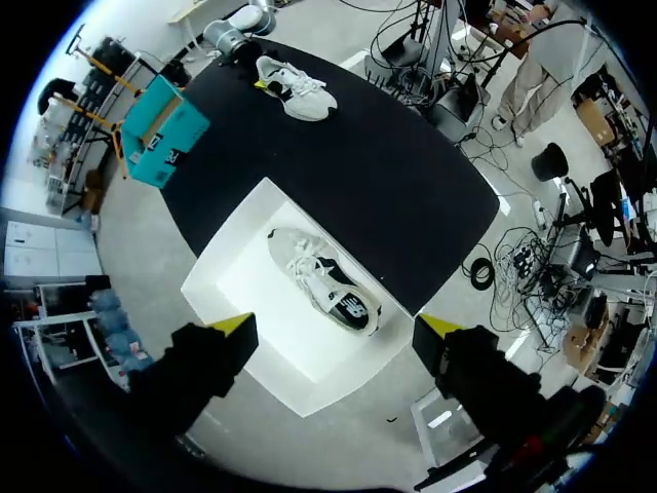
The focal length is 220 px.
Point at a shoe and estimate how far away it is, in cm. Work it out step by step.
Location: (304, 257)
Edges: (307, 295), (339, 267)
Size in pixels = √((339 - 307)² + (295 - 267)²) = 43 px
Physical size ≈ 8.3 cm
Distance = focal length · physical size / size in pixels = 220 · 8.3 / 43 = 42.5 cm
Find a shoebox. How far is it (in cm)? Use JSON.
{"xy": [309, 362], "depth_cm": 47.6}
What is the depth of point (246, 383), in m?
1.271
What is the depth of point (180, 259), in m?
1.378
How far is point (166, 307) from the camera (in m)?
1.378
